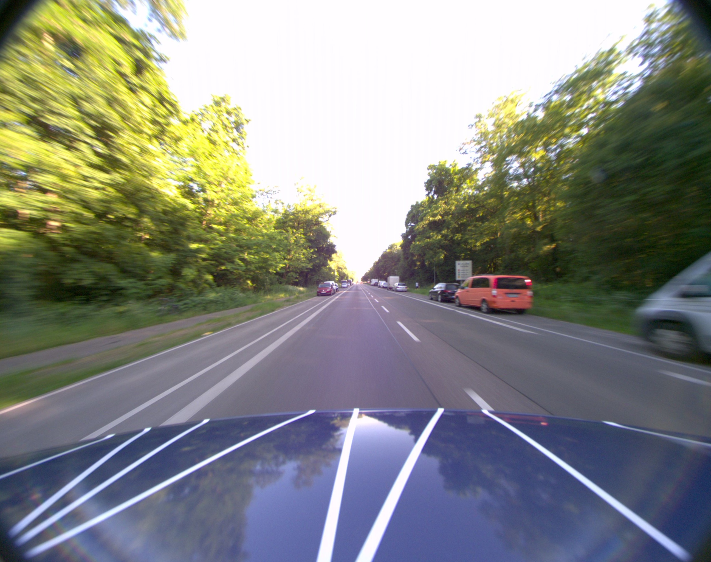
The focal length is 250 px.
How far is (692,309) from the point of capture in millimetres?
4556

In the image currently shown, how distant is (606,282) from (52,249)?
1003 inches

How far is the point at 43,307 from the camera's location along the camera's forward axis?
9.55 metres

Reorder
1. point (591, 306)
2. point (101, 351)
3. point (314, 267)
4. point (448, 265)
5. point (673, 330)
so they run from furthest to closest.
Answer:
point (314, 267), point (448, 265), point (591, 306), point (101, 351), point (673, 330)

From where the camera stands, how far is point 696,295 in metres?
4.41

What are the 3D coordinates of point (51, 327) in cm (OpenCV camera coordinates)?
(-1026, 147, 838)

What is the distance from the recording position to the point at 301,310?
50.5 feet

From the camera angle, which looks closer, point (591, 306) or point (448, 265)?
point (591, 306)

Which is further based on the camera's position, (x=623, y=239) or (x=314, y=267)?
(x=314, y=267)

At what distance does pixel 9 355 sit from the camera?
6289 millimetres

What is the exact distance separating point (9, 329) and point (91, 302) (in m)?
3.17

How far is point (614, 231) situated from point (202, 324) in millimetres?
18028

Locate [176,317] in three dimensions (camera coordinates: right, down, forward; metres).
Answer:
(-8.79, 1.64, 12.16)

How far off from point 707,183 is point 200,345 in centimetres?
1912

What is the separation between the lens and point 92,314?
32.8ft

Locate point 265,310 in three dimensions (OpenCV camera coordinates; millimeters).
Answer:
(-5732, 1669, 15669)

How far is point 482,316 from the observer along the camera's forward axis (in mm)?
11476

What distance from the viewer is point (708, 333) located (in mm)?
4319

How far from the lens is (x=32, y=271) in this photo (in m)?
8.12

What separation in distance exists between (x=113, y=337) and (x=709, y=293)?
1551 centimetres

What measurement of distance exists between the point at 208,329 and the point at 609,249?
1957 centimetres

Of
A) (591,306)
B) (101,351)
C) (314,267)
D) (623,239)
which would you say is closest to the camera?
(101,351)

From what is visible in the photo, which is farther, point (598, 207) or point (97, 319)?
point (598, 207)
